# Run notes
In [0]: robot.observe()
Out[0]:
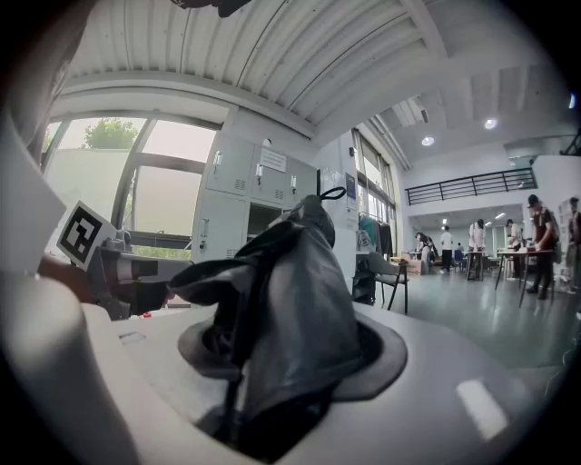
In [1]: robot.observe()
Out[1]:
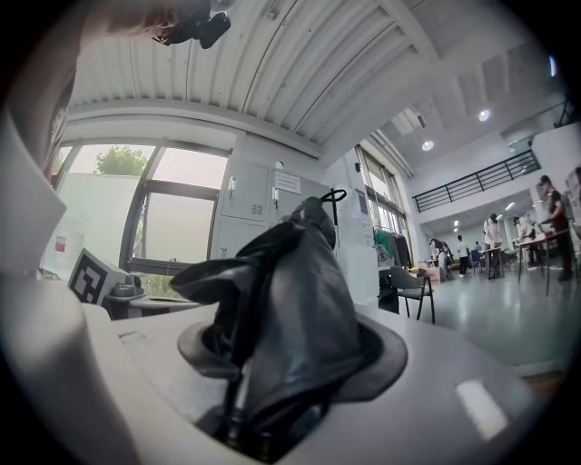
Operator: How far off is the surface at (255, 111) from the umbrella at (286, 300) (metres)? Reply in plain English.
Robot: The segment joining the umbrella at (286, 300) and the surface at (255, 111) has a length of 2.03 metres.
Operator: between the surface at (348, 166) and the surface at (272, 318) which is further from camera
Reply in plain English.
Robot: Depth comparison of the surface at (348, 166) and the surface at (272, 318): the farther is the surface at (348, 166).
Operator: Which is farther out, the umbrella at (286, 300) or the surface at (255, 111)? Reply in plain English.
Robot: Depth comparison of the umbrella at (286, 300) and the surface at (255, 111): the farther is the surface at (255, 111).
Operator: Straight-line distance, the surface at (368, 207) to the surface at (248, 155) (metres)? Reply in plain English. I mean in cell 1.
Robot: The real-world distance between the surface at (368, 207) and the surface at (248, 155) is approximately 2.23 metres.
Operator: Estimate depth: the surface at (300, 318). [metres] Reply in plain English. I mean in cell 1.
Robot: Measured from the camera, the surface at (300, 318) is 0.06 metres away.
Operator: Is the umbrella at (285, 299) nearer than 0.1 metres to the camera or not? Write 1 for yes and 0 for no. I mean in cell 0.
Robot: 1
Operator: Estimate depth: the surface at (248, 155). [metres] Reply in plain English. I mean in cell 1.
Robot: The surface at (248, 155) is at a depth of 1.40 metres.
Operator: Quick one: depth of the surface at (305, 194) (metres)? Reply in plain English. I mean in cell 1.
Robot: The surface at (305, 194) sits 1.06 metres from the camera.
